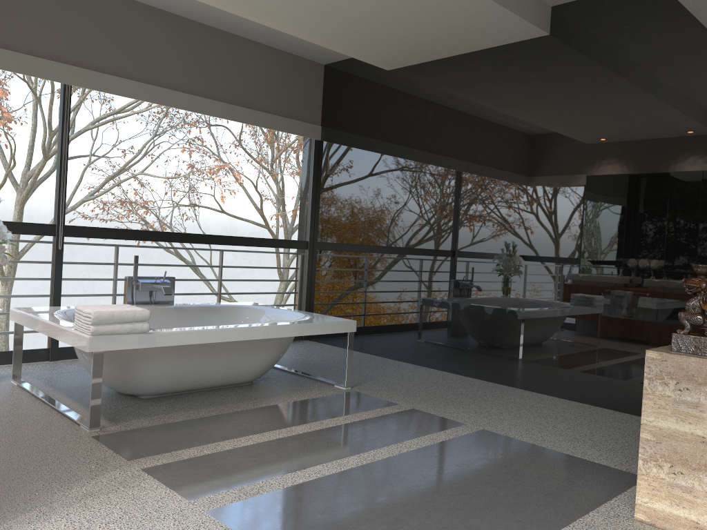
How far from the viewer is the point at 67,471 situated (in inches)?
104

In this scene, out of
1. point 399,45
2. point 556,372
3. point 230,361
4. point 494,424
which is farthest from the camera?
point 399,45

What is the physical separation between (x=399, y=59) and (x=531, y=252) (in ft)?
7.14

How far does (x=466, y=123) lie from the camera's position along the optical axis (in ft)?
17.3

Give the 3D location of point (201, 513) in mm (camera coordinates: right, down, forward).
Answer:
(-573, 964, 2315)

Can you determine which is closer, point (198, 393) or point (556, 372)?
point (198, 393)

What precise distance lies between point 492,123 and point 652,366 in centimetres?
307

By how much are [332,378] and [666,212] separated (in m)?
2.69

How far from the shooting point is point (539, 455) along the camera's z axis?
128 inches

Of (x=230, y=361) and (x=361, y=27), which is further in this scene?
(x=361, y=27)

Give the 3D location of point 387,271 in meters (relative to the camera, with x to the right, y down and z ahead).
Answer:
(0.33, 0.12, 5.89)

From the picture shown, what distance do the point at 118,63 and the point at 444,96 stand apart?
2.79 meters

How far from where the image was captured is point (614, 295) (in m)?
4.34

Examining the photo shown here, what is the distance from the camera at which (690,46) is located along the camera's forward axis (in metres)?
4.04

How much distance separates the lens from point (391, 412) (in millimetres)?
3922

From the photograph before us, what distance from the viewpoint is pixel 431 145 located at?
18.2 feet

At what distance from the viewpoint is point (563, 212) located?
4634 millimetres

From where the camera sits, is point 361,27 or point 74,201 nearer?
point 361,27

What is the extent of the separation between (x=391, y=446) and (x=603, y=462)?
1102 mm

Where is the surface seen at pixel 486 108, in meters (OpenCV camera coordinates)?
(1.12, -1.27, 5.15)

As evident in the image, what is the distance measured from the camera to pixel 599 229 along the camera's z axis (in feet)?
14.5

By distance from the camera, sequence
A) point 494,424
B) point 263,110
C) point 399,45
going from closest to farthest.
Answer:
point 494,424 < point 399,45 < point 263,110

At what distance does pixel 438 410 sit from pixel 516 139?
2294 millimetres
